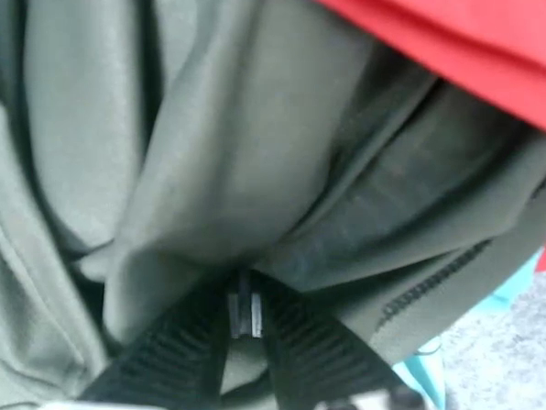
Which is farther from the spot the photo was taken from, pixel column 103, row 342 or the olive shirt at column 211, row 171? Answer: pixel column 103, row 342
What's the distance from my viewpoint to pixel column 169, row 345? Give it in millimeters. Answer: Depth: 126 mm.
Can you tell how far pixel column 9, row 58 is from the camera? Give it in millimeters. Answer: Estimated at 118 mm.
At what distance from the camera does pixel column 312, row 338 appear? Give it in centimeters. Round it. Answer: I'd say 13 cm.
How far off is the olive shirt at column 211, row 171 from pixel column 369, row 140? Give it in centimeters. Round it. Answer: Around 5 cm.
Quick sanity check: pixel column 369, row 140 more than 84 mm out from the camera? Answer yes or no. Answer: yes
